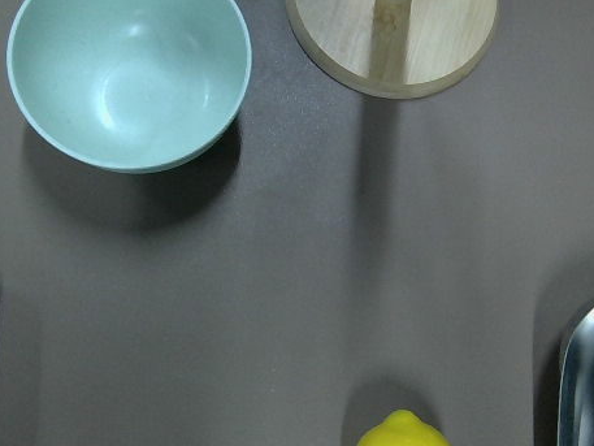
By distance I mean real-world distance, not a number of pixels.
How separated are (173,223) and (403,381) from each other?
0.176m

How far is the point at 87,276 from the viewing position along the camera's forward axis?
1.213 ft

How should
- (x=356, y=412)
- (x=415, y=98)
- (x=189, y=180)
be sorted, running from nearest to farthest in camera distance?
1. (x=356, y=412)
2. (x=189, y=180)
3. (x=415, y=98)

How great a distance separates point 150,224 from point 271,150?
9.1cm

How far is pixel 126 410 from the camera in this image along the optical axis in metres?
0.354

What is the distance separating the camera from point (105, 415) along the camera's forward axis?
35.2 centimetres

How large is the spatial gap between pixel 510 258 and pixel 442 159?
0.262 feet

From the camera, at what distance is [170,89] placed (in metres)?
0.393

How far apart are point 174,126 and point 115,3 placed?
81mm

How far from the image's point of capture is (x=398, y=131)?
16.09 inches

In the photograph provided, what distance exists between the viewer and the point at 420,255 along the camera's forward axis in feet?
1.281

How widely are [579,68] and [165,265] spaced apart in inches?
12.57

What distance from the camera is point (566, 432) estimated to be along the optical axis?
355 millimetres

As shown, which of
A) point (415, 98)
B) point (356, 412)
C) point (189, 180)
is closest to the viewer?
point (356, 412)

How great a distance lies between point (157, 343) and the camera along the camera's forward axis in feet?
1.195

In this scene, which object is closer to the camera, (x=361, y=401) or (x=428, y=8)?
(x=361, y=401)

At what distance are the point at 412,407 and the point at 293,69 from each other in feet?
0.771

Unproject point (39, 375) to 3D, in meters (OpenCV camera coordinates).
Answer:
(-0.152, 0.090, 0.354)

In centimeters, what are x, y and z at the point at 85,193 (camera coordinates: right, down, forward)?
(-13.3, -1.9, 38.1)

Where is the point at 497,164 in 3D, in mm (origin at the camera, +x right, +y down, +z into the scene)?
(136, -40, 409)

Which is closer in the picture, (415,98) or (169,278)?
(169,278)

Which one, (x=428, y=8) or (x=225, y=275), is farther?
(x=428, y=8)

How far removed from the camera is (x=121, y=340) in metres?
0.363
